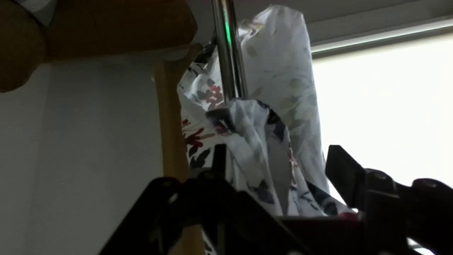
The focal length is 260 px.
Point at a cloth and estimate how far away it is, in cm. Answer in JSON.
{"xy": [284, 170], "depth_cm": 21.2}
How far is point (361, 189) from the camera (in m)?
0.128
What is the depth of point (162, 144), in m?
1.101
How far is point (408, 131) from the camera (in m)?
1.133
